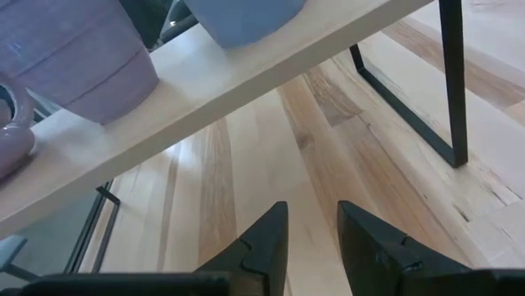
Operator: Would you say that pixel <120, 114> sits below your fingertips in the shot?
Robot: No
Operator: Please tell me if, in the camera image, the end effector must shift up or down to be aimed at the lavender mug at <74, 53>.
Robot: up
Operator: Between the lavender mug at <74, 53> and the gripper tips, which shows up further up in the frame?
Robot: The lavender mug at <74, 53>
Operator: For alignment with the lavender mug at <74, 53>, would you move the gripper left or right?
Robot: left
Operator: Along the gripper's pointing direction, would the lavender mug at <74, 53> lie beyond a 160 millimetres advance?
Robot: No
